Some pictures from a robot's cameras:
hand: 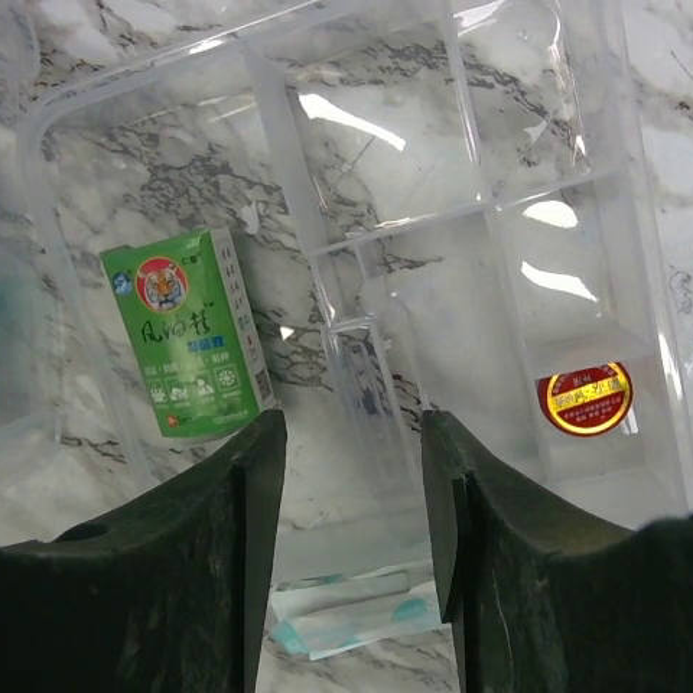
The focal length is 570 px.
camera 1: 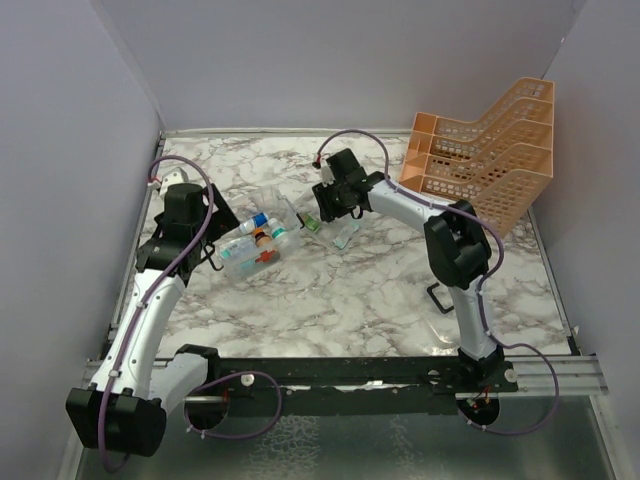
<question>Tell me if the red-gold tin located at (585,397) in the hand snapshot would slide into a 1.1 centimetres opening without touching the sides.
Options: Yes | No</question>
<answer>No</answer>
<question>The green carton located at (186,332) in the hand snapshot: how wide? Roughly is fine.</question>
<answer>3 centimetres</answer>
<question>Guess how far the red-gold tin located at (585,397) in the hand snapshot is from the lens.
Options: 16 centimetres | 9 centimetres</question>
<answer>16 centimetres</answer>
